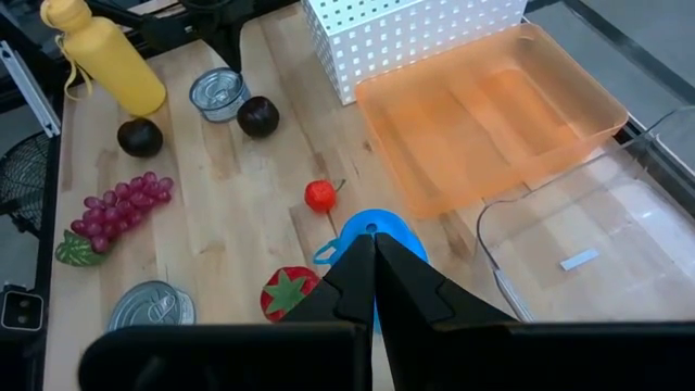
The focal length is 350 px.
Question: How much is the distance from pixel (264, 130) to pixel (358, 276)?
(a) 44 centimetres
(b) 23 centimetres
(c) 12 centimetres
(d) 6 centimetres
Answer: (a) 44 centimetres

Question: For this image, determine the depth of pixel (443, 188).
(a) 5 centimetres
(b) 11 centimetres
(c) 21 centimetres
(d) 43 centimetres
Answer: (d) 43 centimetres

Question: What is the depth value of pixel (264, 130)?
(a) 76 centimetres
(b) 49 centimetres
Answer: (b) 49 centimetres

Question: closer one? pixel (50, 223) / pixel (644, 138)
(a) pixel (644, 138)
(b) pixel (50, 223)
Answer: (a) pixel (644, 138)

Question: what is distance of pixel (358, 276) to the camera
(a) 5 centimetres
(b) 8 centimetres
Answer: (b) 8 centimetres

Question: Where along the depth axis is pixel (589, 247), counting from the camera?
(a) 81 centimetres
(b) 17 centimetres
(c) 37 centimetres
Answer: (c) 37 centimetres

